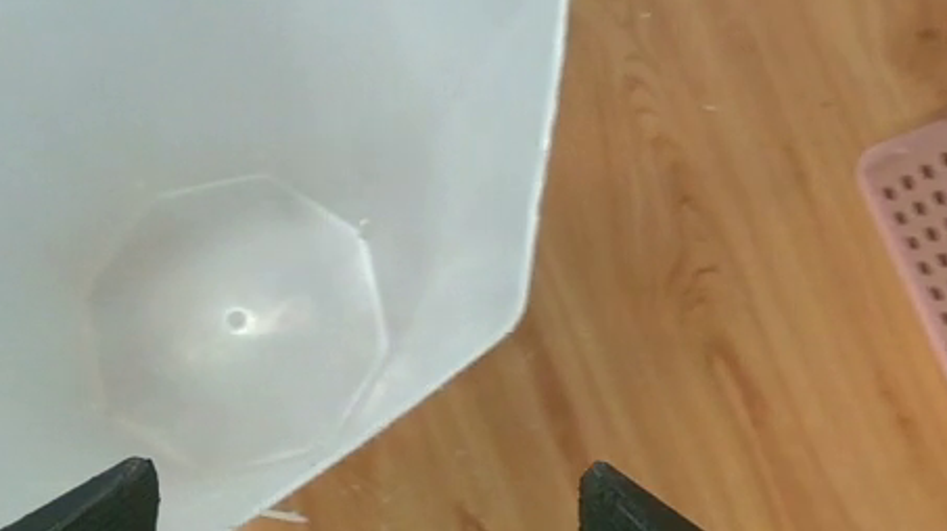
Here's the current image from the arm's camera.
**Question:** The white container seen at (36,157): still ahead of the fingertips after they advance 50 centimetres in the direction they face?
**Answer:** No.

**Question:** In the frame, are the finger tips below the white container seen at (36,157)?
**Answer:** Yes.

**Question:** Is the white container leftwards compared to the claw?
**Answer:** Yes.

